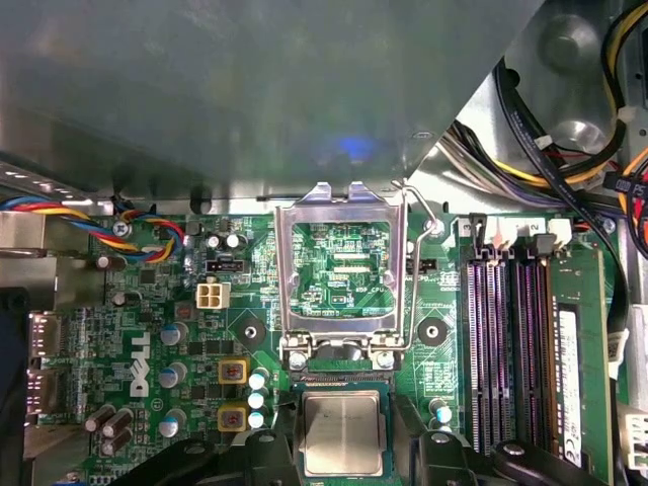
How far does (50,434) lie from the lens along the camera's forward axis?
151 mm

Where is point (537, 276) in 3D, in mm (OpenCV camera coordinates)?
(86, 12, 160)

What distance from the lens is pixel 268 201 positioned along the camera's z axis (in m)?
0.179

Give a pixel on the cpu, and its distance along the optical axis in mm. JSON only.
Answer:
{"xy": [342, 434], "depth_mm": 154}

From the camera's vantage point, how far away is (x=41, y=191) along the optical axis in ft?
0.515

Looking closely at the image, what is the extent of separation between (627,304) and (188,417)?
0.596 feet

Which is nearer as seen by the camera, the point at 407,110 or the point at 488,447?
the point at 407,110

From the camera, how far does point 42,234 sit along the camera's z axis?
0.145m

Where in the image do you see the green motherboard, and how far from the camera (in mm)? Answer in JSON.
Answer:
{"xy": [153, 303], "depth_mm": 169}

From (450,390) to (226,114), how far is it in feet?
0.450

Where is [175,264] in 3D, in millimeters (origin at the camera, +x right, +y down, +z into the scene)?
(-64, 7, 171)

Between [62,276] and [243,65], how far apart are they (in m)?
0.117

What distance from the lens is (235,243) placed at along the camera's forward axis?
0.531ft

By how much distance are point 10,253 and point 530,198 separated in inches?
7.87

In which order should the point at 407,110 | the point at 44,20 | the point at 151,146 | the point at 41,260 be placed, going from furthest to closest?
the point at 41,260
the point at 151,146
the point at 407,110
the point at 44,20

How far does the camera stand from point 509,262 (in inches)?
6.50

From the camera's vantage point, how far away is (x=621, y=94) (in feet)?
0.537

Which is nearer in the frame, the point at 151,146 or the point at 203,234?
the point at 151,146

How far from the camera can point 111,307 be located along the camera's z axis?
0.556 feet
